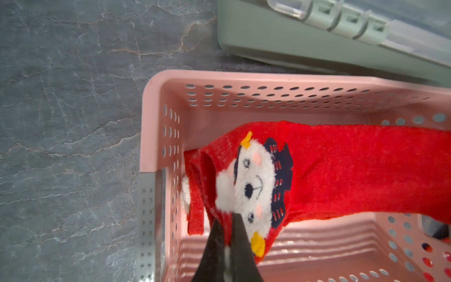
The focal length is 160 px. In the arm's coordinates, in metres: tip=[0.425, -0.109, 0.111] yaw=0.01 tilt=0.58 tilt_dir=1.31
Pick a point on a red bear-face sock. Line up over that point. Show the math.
Red bear-face sock: pixel (293, 158)
Where the gripper would land: (213, 188)
Gap right in the picture ≈ 0.063 m
Gap up in the picture ≈ 0.036 m
Picture right, in the arm's axes = (cos(yaw), sin(yaw)) = (cos(0.01), sin(0.01)) = (1.000, 0.010)
Picture up, in the arm's axes = (-sin(yaw), cos(yaw)) = (-0.010, 1.000)
Move = gap right × picture right + gap up × picture up = 0.063 × (1.000, 0.010) + 0.036 × (-0.010, 1.000) = (0.063, 0.037) m
Target = tip + move = (0.425, -0.109) + (0.063, 0.037) = (0.488, -0.072) m
Length of the move = √(0.063² + 0.037²) = 0.073 m
Already lined up (within 0.02 m)? 0.073 ≥ 0.02, so no
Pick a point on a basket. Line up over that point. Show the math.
Basket: pixel (367, 246)
Where the gripper would land: (213, 188)
Gap right in the picture ≈ 0.214 m
Gap up in the picture ≈ -0.082 m
Picture right, in the arm's axes = (cos(yaw), sin(yaw)) = (cos(0.01), sin(0.01)) = (1.000, 0.010)
Picture up, in the arm's axes = (-sin(yaw), cos(yaw)) = (-0.010, 1.000)
Move = gap right × picture right + gap up × picture up = 0.214 × (1.000, 0.010) + (-0.082) × (-0.010, 1.000) = (0.215, -0.080) m
Target = tip + move = (0.425, -0.109) + (0.215, -0.080) = (0.640, -0.189) m
Length of the move = √(0.215² + (-0.080)²) = 0.229 m
Already lined up (within 0.02 m)? 0.229 ≥ 0.02, so no
